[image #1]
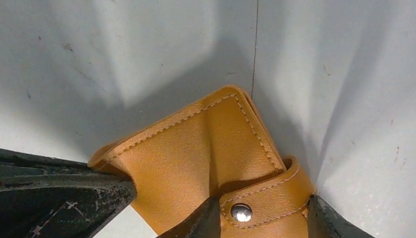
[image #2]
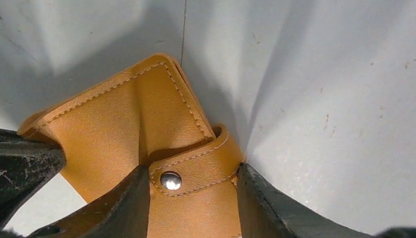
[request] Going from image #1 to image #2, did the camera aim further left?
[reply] No
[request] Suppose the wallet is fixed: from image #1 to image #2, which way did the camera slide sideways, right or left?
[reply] Right
